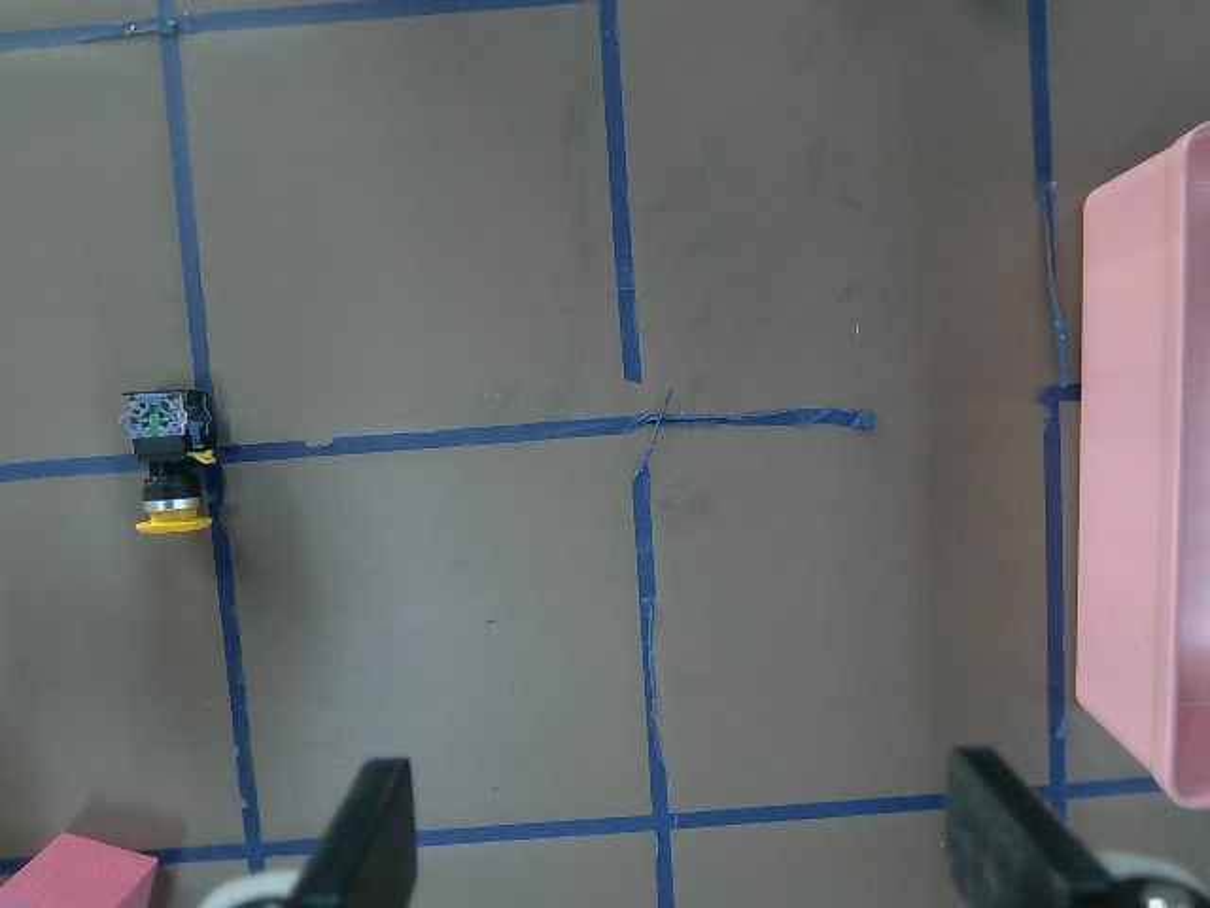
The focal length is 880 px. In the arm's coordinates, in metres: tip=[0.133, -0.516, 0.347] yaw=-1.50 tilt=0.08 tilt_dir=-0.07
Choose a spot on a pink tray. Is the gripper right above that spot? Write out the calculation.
Pink tray: pixel (1144, 415)
Spot straight below the gripper: (629, 541)
Gap right in the image ≈ 0.255 m
Gap up in the image ≈ 0.066 m
Image right, in the arm's axes = (cos(yaw), sin(yaw)) = (cos(-1.50), sin(-1.50)) = (0.071, -0.997)
Image up, in the arm's axes = (-sin(yaw), cos(yaw)) = (0.997, 0.071)
Move = gap right × image right + gap up × image up = 0.255 × (0.071, -0.997) + 0.066 × (0.997, 0.071) = (0.084, -0.250) m
Goal = tip + move = (0.133, -0.516) + (0.084, -0.250) = (0.217, -0.766) m
Distance to move = √(0.084² + (-0.250)²) = 0.264 m
Lined up (within 0.02 m)? 0.264 ≥ 0.02, so no
